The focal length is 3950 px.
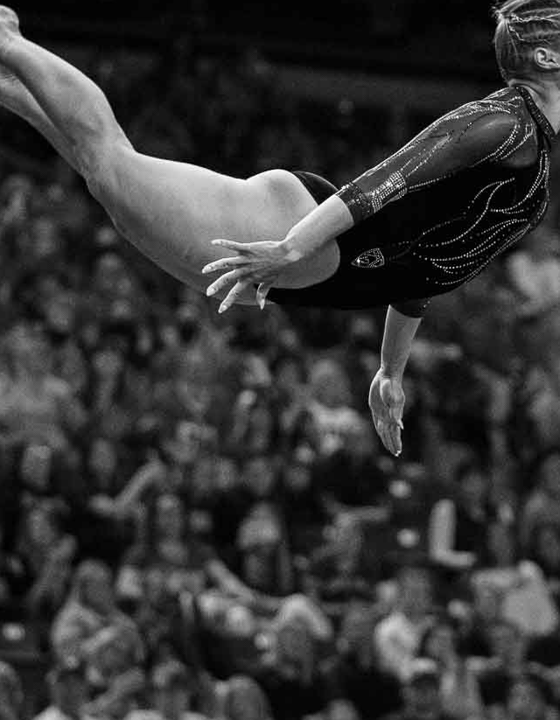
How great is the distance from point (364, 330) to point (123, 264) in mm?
1783

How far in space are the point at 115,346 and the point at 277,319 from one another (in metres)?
2.38

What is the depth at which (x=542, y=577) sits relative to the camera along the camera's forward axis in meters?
18.8

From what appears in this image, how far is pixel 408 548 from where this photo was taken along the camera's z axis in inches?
751

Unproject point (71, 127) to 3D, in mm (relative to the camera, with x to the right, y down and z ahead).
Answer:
(-449, -501, 8500)

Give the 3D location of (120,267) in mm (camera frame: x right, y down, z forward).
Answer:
(-838, -487, 20736)

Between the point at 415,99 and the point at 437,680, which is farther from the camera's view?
the point at 415,99

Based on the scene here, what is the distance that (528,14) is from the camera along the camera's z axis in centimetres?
868

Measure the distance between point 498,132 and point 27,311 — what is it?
37.3ft

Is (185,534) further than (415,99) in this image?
No

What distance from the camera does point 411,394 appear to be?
20.6 meters

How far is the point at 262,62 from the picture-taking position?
91.9ft

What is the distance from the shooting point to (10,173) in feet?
78.9

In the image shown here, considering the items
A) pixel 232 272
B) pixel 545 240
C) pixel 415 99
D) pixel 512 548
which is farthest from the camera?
pixel 415 99

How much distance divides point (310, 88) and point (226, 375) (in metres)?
11.2

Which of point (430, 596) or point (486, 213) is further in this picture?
point (430, 596)

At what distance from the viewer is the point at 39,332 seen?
18.5 m

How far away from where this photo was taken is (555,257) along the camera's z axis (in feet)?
80.0

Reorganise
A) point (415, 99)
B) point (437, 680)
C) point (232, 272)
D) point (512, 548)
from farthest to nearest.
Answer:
1. point (415, 99)
2. point (512, 548)
3. point (437, 680)
4. point (232, 272)

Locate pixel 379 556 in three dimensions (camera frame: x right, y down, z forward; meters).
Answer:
(0.47, 0.94, 18.78)

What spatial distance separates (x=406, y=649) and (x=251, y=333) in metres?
4.26

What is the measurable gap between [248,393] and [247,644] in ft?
8.08

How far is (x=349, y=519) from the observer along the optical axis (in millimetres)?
18204
